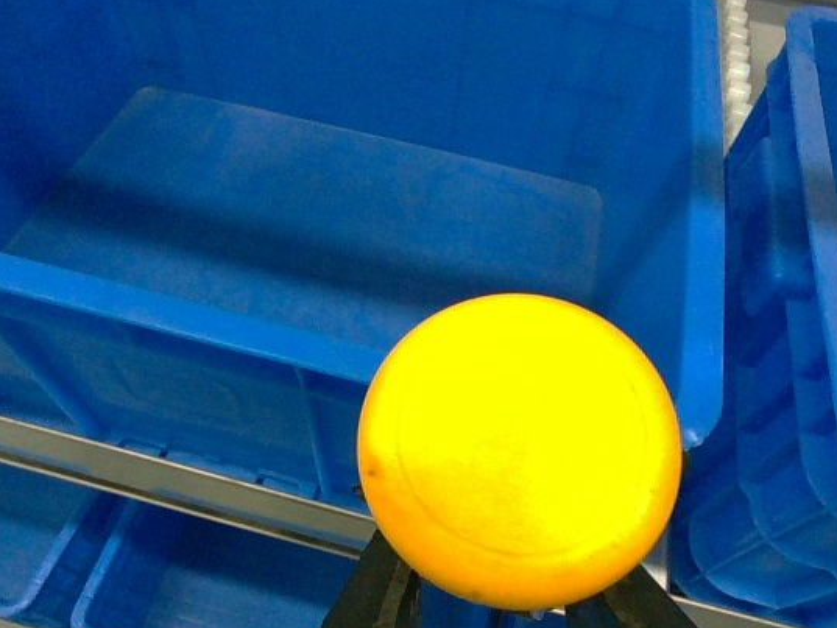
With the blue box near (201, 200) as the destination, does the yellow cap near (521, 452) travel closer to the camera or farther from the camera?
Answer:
farther
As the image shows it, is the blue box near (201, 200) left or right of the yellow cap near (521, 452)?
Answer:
left
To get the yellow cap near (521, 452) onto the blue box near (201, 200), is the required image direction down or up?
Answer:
up
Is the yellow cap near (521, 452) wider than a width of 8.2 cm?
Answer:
no
